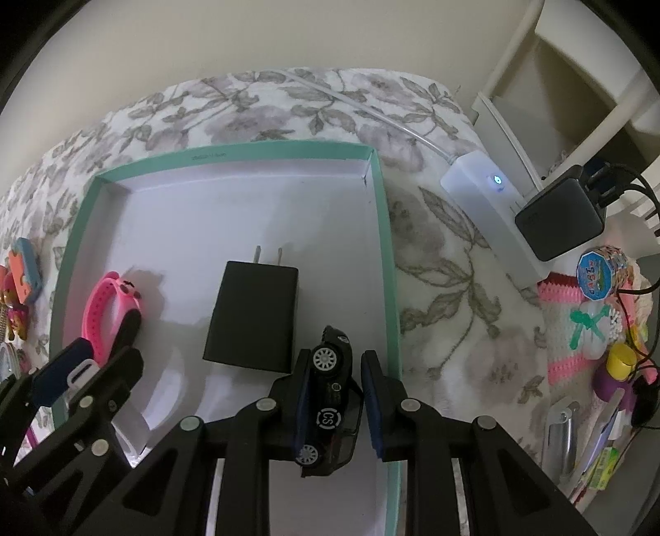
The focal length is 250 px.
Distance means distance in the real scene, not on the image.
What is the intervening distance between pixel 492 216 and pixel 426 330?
101 millimetres

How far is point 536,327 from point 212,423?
0.741ft

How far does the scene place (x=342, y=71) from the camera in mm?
225

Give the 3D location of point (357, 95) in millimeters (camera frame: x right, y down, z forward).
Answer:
(24, -206, 210)

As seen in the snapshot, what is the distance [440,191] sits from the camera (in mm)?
182

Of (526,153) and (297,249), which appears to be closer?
(297,249)

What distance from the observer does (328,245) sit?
15.5 centimetres

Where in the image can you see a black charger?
(252, 313)

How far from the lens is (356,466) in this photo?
120mm

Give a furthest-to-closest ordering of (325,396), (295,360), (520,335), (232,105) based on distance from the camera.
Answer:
(232,105)
(520,335)
(295,360)
(325,396)

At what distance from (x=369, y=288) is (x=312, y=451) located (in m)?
0.096

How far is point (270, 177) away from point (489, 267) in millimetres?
175

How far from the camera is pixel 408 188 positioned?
17.8 cm

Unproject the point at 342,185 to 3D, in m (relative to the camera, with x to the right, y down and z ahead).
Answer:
(0.006, -0.074, 0.169)

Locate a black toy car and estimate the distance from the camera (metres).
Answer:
(332,396), 0.100 metres

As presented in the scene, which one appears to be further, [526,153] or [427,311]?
[526,153]

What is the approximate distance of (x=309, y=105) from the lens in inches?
7.73

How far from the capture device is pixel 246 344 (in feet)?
0.350

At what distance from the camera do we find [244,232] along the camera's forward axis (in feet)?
0.496
